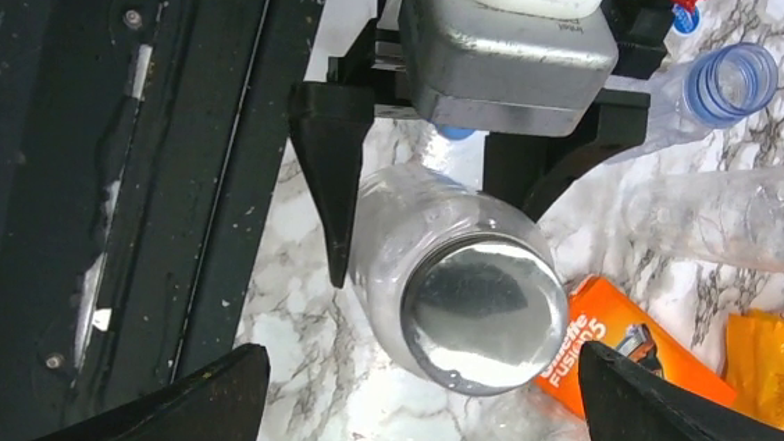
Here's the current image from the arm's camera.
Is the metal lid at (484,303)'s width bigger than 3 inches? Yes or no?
No
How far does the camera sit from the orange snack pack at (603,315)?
17.3 inches
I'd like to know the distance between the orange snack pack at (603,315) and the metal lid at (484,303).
11.5 inches
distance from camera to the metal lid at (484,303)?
6.8 inches
